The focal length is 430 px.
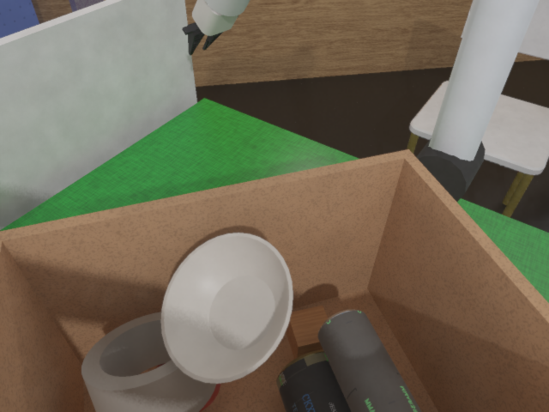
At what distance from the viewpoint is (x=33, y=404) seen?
327 millimetres

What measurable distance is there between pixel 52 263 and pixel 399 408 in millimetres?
310

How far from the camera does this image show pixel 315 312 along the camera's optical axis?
1.619 feet

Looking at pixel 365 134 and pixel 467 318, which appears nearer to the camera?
pixel 467 318

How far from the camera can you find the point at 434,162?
52.8 centimetres

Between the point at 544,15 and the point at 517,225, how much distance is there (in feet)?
3.70

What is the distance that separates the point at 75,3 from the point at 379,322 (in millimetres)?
2158

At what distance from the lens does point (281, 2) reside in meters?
2.33

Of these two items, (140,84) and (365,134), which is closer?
(140,84)

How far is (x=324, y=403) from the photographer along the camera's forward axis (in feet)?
1.28

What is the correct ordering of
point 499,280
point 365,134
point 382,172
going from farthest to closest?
1. point 365,134
2. point 382,172
3. point 499,280

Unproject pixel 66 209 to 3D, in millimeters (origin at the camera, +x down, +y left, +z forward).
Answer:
(6, 324, 669)

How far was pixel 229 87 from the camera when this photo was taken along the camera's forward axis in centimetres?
256.6

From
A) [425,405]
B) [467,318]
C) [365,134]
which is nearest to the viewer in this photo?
[467,318]

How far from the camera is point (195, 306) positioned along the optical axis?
370 mm

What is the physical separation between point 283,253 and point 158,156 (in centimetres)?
40.2

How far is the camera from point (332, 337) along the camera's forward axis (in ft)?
1.31

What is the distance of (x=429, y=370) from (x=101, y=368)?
0.33m

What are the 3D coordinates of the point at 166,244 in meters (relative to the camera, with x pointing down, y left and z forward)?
(0.035, 0.099, 0.394)

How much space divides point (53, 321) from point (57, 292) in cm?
4.5

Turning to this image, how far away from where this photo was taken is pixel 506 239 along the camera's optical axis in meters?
0.64

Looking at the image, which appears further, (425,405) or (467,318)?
(425,405)

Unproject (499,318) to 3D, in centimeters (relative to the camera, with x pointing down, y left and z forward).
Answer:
(8.8, -17.6, 33.7)
